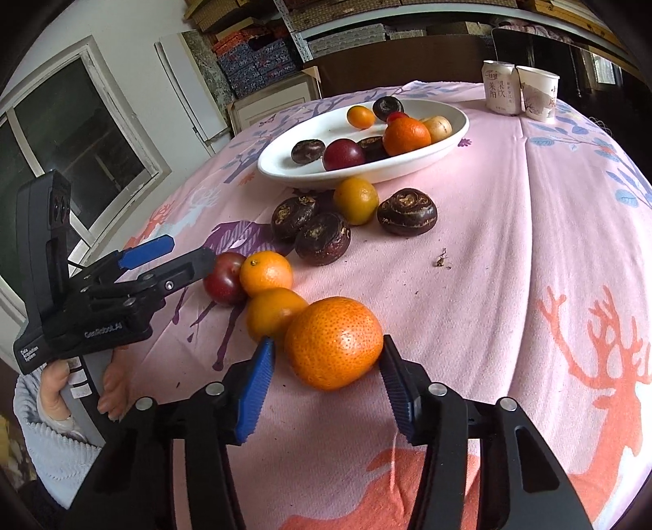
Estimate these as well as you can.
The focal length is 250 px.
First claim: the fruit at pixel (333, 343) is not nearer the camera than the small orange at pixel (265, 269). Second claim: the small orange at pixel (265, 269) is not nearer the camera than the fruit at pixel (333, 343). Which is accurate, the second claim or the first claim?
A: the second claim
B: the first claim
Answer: A
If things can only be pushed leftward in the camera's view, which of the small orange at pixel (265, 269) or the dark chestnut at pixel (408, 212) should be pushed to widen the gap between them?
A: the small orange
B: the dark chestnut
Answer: A
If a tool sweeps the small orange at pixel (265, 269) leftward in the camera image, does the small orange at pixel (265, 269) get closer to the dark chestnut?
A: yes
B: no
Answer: B
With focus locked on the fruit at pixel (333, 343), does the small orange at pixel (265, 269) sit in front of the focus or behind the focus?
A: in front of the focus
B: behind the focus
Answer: B
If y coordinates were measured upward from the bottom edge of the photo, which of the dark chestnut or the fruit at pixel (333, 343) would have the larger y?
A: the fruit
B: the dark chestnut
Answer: B
